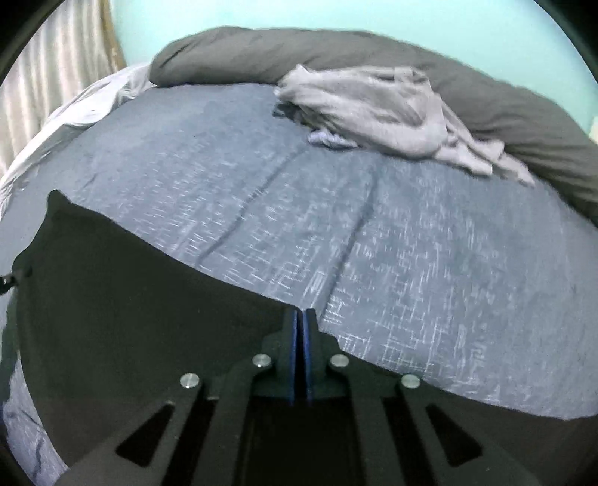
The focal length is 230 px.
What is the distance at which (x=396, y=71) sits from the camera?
1.088 ft

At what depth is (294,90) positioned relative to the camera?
0.975ft

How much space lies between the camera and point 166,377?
0.112m

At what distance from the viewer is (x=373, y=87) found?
0.914 feet

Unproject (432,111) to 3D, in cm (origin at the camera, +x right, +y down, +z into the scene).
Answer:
(25.3, -27.7, 31.7)

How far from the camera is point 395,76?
334 mm

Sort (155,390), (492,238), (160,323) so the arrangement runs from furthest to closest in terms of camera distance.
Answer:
(492,238) > (160,323) > (155,390)

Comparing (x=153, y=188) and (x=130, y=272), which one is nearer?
(x=130, y=272)

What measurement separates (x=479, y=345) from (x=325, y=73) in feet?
1.410

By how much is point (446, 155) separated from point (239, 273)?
1.161ft

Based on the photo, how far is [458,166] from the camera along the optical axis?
0.294 metres

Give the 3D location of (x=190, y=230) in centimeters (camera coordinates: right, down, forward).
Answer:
(-10.6, -2.6, 20.8)

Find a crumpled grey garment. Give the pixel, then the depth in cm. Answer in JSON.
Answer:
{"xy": [385, 112], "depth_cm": 29.0}

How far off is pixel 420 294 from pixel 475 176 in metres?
0.278

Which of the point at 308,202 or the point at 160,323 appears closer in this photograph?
the point at 160,323

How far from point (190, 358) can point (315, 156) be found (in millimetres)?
275

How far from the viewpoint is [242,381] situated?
2.58 inches

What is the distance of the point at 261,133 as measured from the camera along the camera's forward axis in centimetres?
32.6
